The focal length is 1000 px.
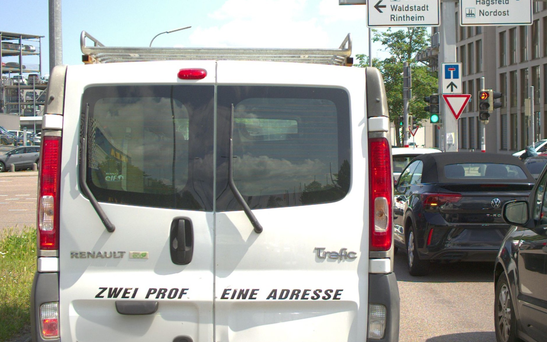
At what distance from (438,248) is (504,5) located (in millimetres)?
18271

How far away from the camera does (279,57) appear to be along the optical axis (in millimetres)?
5085

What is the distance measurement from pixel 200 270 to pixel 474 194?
7.23m

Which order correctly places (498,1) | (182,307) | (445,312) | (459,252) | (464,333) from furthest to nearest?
1. (498,1)
2. (459,252)
3. (445,312)
4. (464,333)
5. (182,307)

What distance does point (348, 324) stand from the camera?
194 inches

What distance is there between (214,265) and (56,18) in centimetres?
885

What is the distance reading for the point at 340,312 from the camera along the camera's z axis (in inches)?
192

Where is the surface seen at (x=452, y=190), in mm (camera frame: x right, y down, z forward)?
(2067, 228, 11558)

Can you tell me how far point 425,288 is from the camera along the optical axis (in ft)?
36.9

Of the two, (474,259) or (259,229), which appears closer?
(259,229)

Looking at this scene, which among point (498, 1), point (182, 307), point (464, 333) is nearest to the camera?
point (182, 307)

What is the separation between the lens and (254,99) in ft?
16.2

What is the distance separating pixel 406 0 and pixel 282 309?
24392mm

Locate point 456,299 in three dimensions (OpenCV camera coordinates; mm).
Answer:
(1906, 1325, 10449)

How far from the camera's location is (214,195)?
4.82 meters

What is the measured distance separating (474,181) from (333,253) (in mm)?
7049

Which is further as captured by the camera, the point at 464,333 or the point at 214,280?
the point at 464,333

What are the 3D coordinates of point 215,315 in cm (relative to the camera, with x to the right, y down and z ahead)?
(-28, 70, 486)

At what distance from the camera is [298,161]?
709 cm

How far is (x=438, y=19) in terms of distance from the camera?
28401mm

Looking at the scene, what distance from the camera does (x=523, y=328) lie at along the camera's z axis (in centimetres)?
712

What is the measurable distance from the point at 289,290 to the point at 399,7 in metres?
24.3
